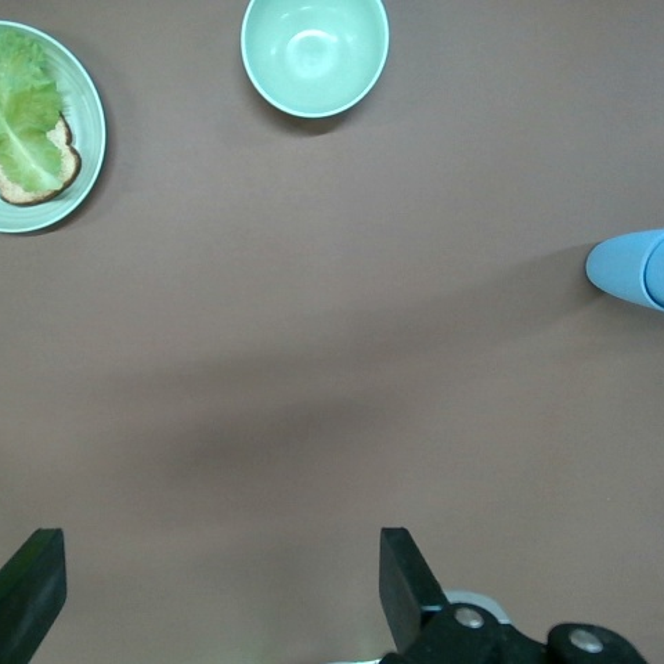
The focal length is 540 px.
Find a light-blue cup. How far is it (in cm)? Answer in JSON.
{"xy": [617, 263], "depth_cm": 52.5}
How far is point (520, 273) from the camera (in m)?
0.583
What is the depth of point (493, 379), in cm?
60.5
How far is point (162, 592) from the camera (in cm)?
65.2
